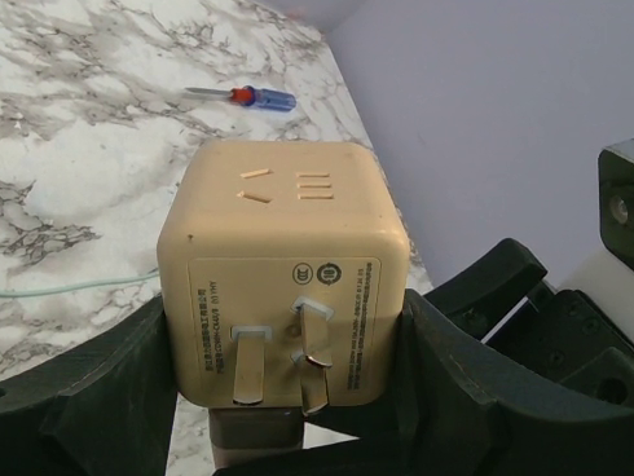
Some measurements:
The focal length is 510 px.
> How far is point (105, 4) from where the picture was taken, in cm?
48.0 cm
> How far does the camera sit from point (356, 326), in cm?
12.0 cm
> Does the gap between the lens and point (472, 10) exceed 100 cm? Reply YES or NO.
NO
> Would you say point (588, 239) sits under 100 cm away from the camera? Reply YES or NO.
YES
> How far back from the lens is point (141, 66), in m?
0.485 m
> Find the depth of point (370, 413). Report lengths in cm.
20.1 cm
